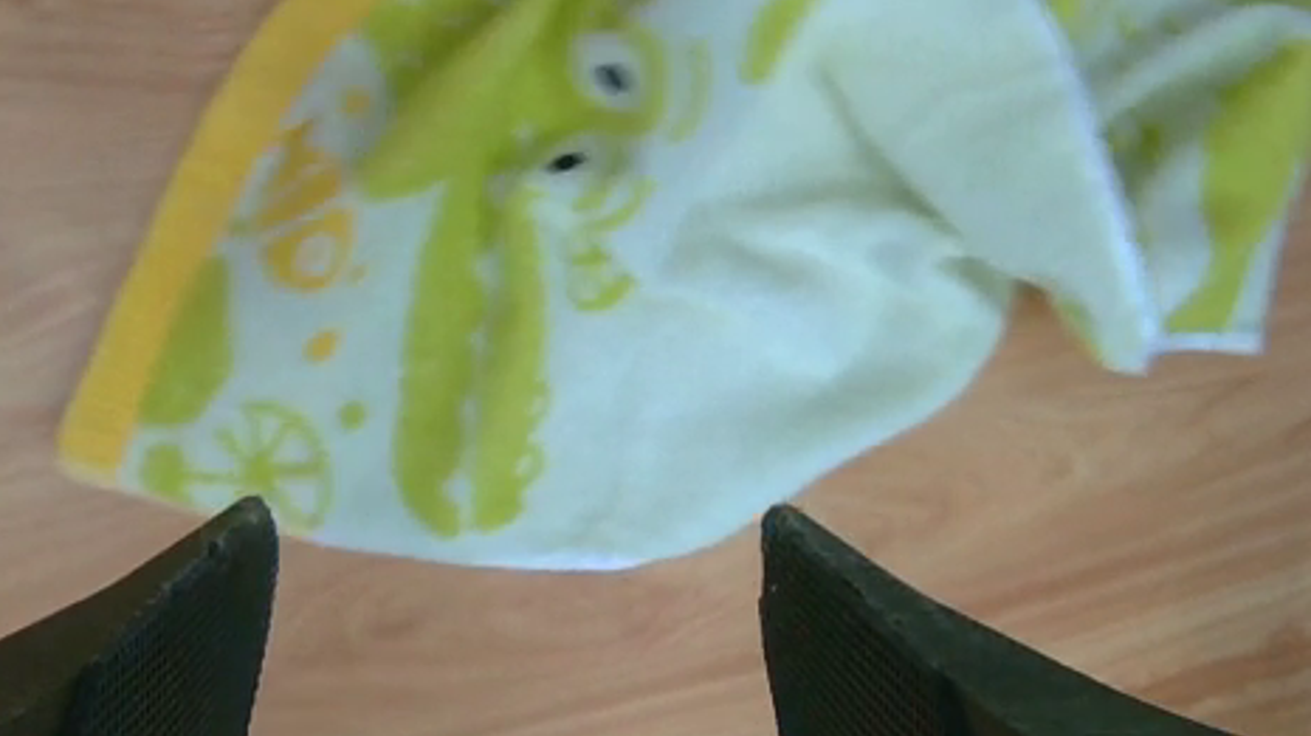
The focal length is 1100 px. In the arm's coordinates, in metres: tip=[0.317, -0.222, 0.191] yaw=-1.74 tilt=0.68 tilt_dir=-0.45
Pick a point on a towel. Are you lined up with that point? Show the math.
Towel: pixel (731, 235)
Where the gripper would land if it went straight down: (380, 329)
Offset right in the picture ≈ 0.109 m
Offset up in the picture ≈ 0.027 m
Picture right, in the arm's axes = (cos(yaw), sin(yaw)) = (cos(-1.74), sin(-1.74)) = (-0.168, -0.986)
Picture up, in the arm's axes = (-sin(yaw), cos(yaw)) = (0.986, -0.168)
Move = offset right * picture right + offset up * picture up = 0.109 * (-0.168, -0.986) + 0.027 * (0.986, -0.168) = (0.008, -0.112) m
Goal = tip + move = (0.317, -0.222) + (0.008, -0.112) = (0.325, -0.334) m
Distance to move = sqrt(0.008^2 + (-0.112)^2) = 0.112 m
Lined up (within 0.02 m)? 0.112 >= 0.02, so no
